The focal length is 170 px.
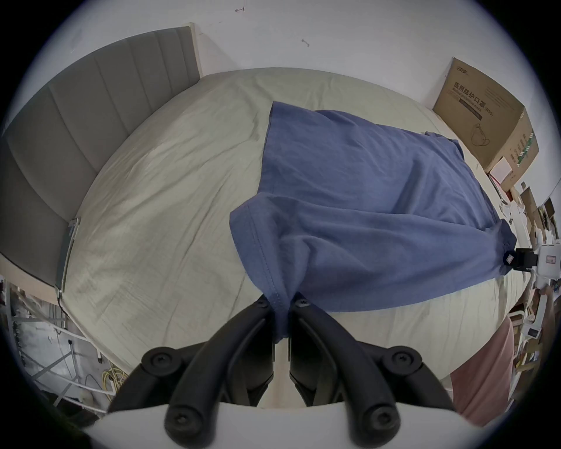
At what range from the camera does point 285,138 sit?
0.25m

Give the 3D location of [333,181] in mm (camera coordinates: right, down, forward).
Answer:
(70, -57, 208)

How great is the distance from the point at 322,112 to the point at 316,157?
139 millimetres

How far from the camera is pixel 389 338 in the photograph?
0.394 feet

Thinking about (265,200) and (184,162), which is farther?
(184,162)

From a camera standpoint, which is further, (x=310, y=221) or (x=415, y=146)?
(x=415, y=146)

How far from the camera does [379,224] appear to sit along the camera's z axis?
181 millimetres

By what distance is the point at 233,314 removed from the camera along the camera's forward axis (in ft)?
0.44

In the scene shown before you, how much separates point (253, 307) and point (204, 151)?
25.6 cm

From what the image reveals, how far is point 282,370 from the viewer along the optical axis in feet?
0.37

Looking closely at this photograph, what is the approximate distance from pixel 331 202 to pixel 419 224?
0.429 feet

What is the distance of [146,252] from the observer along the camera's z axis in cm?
15.8

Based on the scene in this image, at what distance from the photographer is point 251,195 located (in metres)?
0.20

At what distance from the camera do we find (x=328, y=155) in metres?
0.23

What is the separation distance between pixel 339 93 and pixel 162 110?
0.59m

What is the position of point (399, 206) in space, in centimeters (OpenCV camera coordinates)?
(17.0, -2.7, 19.8)

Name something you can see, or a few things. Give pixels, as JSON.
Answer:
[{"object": "grey headboard", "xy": [75, 137]}]

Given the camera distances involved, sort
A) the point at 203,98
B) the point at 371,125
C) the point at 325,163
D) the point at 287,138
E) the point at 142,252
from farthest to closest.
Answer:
the point at 203,98, the point at 371,125, the point at 287,138, the point at 325,163, the point at 142,252
